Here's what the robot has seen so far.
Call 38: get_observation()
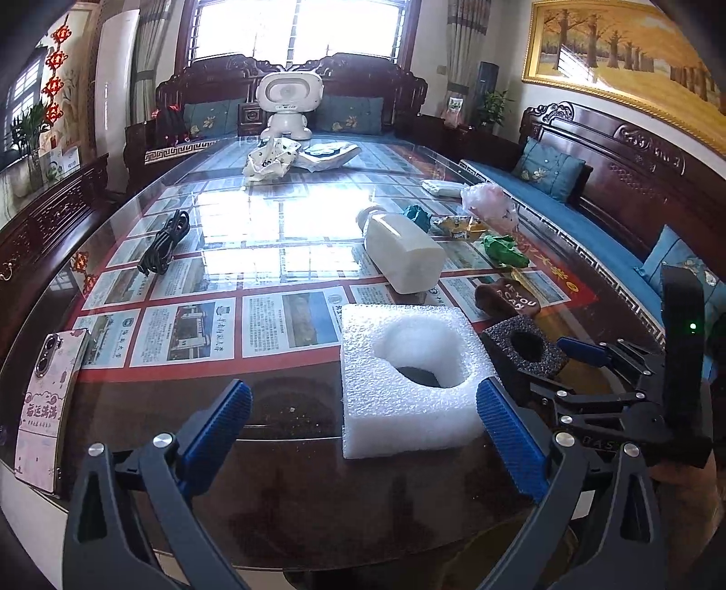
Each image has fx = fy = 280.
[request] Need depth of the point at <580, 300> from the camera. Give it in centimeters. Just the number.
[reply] 32.4
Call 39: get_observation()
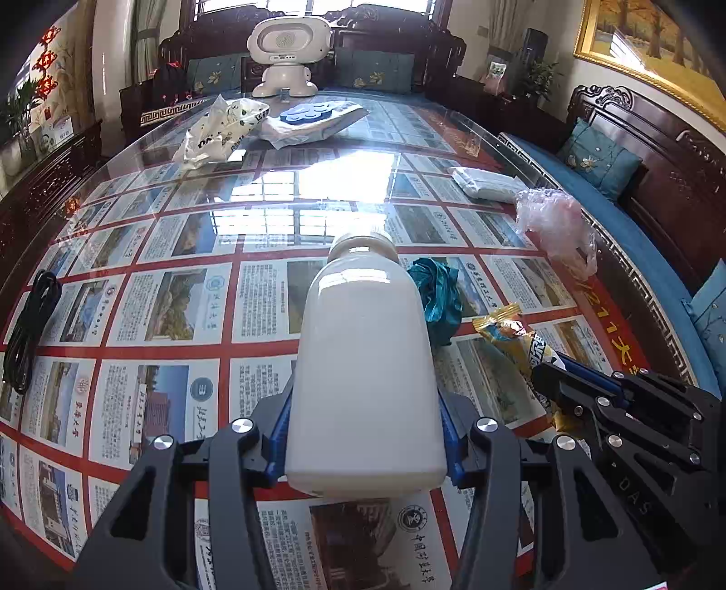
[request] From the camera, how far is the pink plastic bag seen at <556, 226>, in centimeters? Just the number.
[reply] 23.8
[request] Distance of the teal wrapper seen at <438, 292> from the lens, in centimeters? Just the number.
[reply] 15.6
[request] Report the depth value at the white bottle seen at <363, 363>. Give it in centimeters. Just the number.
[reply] 8.7
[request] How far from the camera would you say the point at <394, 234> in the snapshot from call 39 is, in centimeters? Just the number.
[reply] 24.1
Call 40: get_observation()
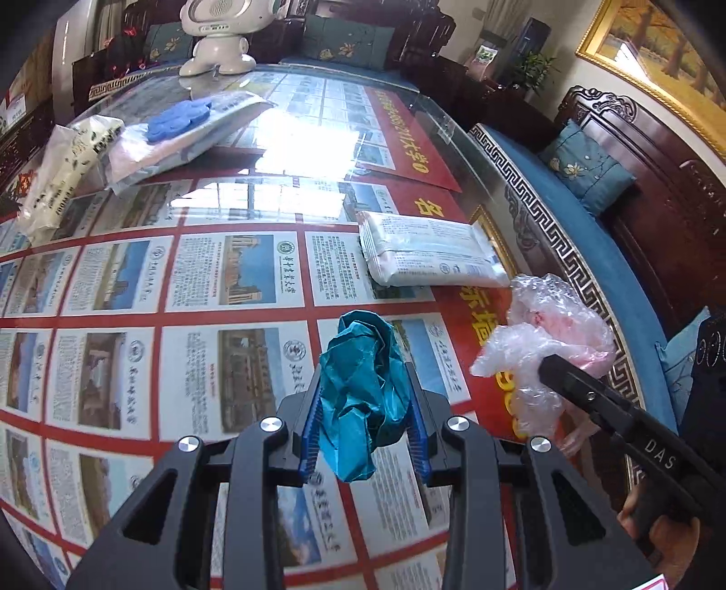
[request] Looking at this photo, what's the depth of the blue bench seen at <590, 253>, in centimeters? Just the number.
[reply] 63.4
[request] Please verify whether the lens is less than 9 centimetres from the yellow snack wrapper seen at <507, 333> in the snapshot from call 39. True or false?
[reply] false
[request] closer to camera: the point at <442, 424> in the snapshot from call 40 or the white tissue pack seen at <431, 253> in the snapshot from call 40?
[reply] point at <442, 424> in the snapshot from call 40
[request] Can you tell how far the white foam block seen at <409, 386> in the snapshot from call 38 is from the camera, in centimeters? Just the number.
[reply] 13.0
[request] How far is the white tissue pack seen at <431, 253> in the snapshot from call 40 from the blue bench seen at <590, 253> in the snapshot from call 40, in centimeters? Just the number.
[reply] 76.5
